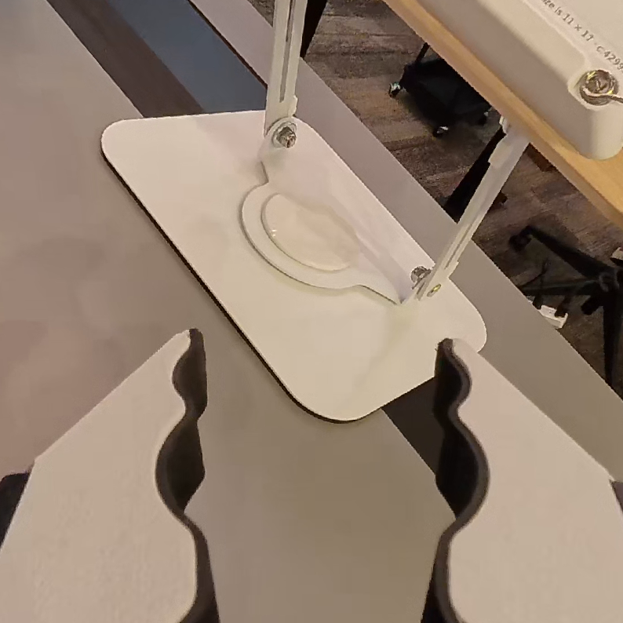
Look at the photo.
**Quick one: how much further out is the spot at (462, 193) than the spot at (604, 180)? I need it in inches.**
72.0 inches

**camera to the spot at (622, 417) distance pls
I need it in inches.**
16.3 inches

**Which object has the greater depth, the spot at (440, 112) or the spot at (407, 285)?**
the spot at (440, 112)

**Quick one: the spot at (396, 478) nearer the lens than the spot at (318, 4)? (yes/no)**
yes

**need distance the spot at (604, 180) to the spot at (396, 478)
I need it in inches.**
6.3 inches

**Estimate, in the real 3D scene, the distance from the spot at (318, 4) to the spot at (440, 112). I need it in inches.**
29.1 inches

